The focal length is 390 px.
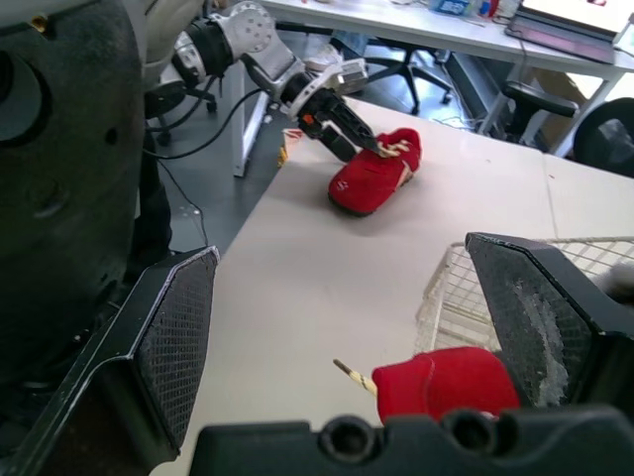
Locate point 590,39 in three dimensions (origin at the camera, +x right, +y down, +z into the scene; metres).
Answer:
(0.936, -0.671, 1.300)

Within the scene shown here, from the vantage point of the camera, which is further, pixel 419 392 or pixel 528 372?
pixel 419 392

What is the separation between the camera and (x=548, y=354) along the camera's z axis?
7.0 centimetres

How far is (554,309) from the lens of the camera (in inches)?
2.69

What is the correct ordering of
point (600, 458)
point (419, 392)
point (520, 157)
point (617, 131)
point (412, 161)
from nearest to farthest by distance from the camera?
1. point (600, 458)
2. point (419, 392)
3. point (412, 161)
4. point (520, 157)
5. point (617, 131)

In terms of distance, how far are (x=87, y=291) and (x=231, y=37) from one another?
12.40 inches

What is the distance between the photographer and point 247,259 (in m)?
0.417

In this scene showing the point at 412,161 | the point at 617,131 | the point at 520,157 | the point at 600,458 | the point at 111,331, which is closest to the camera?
the point at 600,458

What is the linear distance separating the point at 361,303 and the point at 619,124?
1172 mm

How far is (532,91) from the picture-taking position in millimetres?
1213

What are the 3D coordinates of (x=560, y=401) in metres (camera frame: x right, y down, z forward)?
(0.043, 0.029, 0.067)

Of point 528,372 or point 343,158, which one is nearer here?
point 528,372

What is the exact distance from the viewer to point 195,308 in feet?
0.279

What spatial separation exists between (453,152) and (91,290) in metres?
0.547

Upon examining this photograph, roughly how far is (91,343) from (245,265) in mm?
353

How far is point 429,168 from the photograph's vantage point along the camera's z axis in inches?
22.95

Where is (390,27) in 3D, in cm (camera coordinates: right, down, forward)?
(22.1, -62.5, 114.8)

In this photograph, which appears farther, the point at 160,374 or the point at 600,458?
the point at 160,374

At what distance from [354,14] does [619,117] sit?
2.749ft

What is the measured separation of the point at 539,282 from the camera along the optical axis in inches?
2.84

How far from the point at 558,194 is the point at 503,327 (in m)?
0.615

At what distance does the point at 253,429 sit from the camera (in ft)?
0.154

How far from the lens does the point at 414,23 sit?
118.0 centimetres
